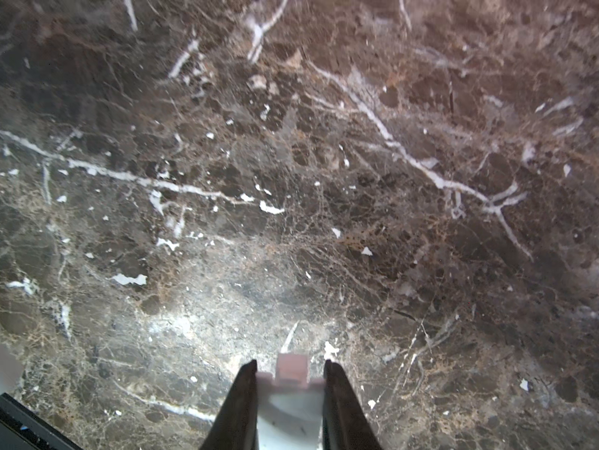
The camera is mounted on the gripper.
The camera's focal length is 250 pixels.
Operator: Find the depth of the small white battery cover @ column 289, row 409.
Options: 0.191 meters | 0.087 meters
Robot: 0.087 meters
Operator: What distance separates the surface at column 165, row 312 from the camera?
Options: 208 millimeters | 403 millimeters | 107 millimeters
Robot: 208 millimeters
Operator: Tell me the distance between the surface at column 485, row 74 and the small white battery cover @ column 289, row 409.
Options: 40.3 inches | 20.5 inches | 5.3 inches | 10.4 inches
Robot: 10.4 inches
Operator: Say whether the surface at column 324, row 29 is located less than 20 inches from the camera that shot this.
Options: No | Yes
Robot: Yes
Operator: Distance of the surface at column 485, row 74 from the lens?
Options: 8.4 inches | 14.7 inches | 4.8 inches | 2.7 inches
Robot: 8.4 inches
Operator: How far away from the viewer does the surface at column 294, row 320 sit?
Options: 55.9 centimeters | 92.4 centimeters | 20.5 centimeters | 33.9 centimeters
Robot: 20.5 centimeters
